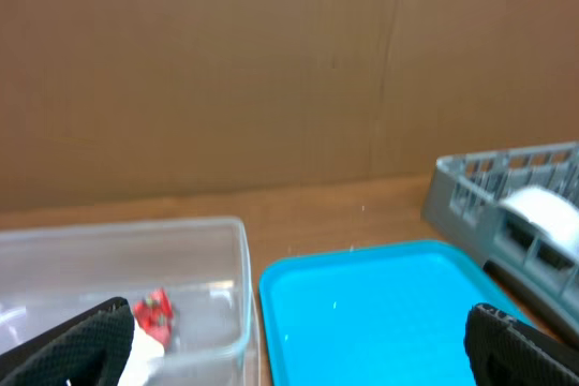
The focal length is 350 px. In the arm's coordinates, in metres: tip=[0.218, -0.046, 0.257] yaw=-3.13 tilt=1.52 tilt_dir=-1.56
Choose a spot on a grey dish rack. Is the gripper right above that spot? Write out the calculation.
Grey dish rack: pixel (577, 287)
Going straight down, the gripper lands: below the picture
Offset right in the picture ≈ 0.316 m
Offset up in the picture ≈ 0.217 m
Picture right, in the arm's axes = (cos(yaw), sin(yaw)) = (cos(-3.13), sin(-3.13)) = (-1.000, -0.012)
Picture up, in the arm's axes = (-sin(yaw), cos(yaw)) = (0.012, -1.000)
Move = offset right · picture right + offset up · picture up = 0.316 · (-1.000, -0.012) + 0.217 · (0.012, -1.000) = (-0.313, -0.221) m
New position = tip + move = (0.218, -0.046) + (-0.313, -0.221) = (-0.095, -0.267) m
Length of the move = √((-0.313)² + (-0.221)²) = 0.383 m
Lined up (within 0.02 m)? 0.383 ≥ 0.02, so no
